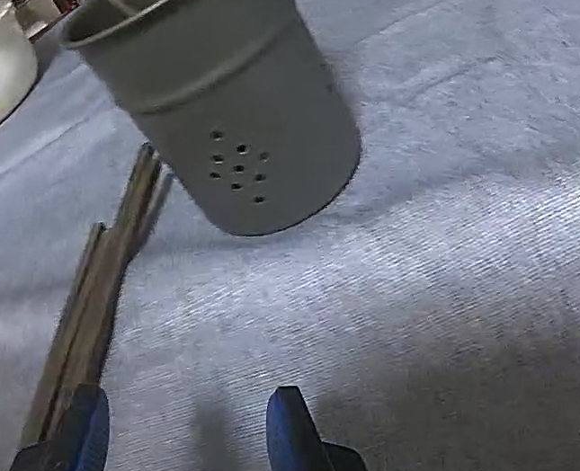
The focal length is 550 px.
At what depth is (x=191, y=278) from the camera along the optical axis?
0.709ft

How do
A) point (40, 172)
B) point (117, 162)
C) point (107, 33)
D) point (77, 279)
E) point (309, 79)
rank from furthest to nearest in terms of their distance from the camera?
1. point (40, 172)
2. point (117, 162)
3. point (77, 279)
4. point (309, 79)
5. point (107, 33)

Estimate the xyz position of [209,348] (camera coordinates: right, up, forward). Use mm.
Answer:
(-28, -39, 189)

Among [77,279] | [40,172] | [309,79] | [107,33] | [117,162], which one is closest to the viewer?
[107,33]

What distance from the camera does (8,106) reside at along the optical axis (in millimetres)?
482

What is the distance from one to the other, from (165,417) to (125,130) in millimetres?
209

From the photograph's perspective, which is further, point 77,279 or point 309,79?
point 77,279

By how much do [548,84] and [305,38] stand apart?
102 millimetres

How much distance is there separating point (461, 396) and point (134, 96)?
0.443 ft

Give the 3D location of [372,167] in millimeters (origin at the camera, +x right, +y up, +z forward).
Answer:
(33, 26, 216)

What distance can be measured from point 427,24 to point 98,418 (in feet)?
0.803

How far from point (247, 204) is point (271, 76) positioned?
0.050m

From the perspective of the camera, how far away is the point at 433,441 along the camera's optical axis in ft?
0.450

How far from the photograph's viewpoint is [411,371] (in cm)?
15.4

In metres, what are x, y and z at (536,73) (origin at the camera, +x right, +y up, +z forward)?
(0.106, 0.067, 0.210)

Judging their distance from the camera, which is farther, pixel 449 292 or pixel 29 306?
pixel 29 306

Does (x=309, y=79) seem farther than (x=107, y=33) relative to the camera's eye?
Yes

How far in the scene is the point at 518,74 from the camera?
0.701 feet

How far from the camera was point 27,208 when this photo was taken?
32.7cm

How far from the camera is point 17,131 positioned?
434 mm

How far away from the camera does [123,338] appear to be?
0.691 feet

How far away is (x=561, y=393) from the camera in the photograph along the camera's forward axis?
0.428 ft
